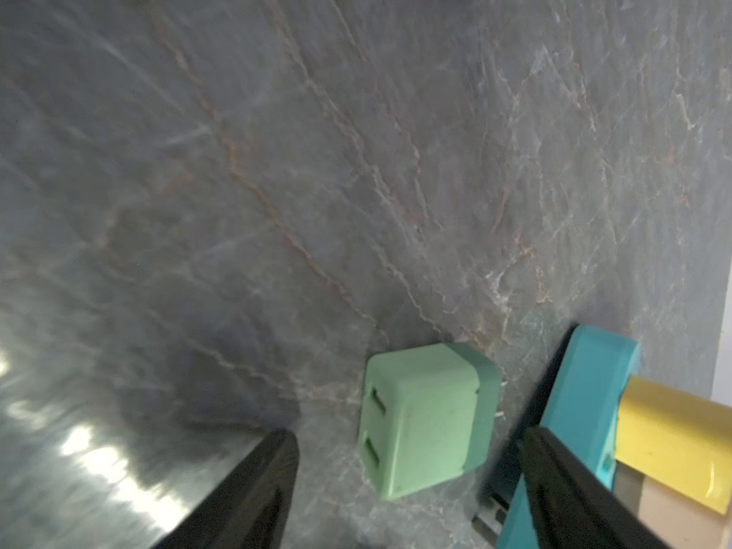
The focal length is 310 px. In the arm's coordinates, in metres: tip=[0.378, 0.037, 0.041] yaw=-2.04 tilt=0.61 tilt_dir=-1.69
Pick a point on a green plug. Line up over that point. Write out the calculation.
Green plug: at (425, 421)
Going straight down, the gripper lands at: (402, 442)
Gap right in the image ≈ 0.008 m
Gap up in the image ≈ 0.004 m
Image right, in the arm's axes = (cos(yaw), sin(yaw)) = (cos(-2.04), sin(-2.04)) = (-0.452, -0.892)
Image up, in the arm's axes = (-sin(yaw), cos(yaw)) = (0.892, -0.452)
Move = gap right × image right + gap up × image up = 0.008 × (-0.452, -0.892) + 0.004 × (0.892, -0.452) = (0.000, -0.009) m
Goal = tip + move = (0.378, 0.037) + (0.000, -0.009) = (0.378, 0.028) m
Distance to move = √(0.000² + (-0.009)²) = 0.009 m
Lined up before moving (within 0.02 m)? 0.009 < 0.02, so yes
